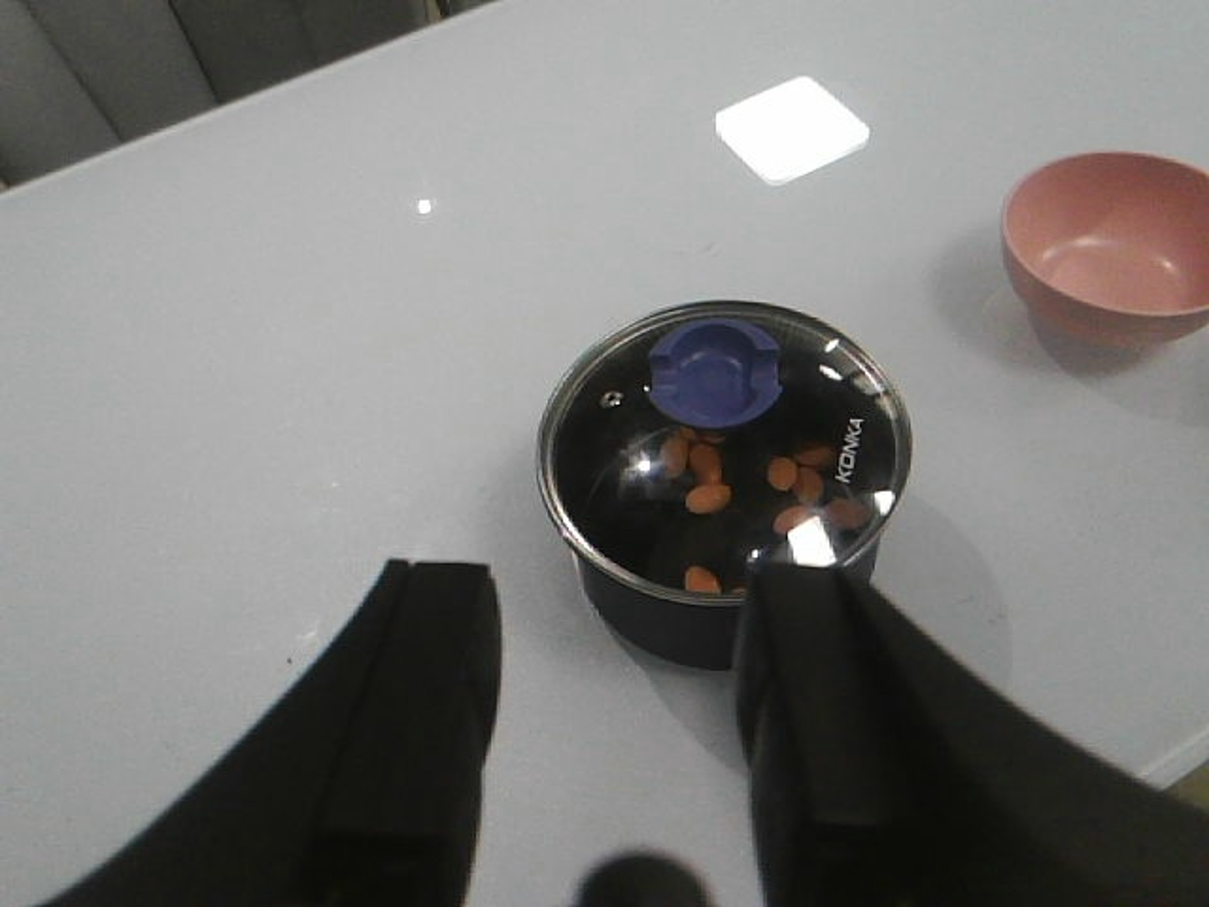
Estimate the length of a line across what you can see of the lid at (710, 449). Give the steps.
Real size ≈ 17.1 cm
Endpoints: (544, 498), (898, 396)
Size in the image = √((898 - 544)² + (498 - 396)²) = 368 px
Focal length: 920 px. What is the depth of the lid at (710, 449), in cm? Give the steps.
Distance from the camera = focal length · real size / size in the image = 920 · 17.1 / 368 = 42.8 cm
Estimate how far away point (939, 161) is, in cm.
66.3
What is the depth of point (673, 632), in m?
0.43
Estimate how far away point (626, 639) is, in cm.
47.3
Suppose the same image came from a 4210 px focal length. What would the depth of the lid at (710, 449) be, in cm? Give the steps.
Distance from the camera = focal length · real size / size in the image = 4210 · 17.1 / 368 = 195.6 cm
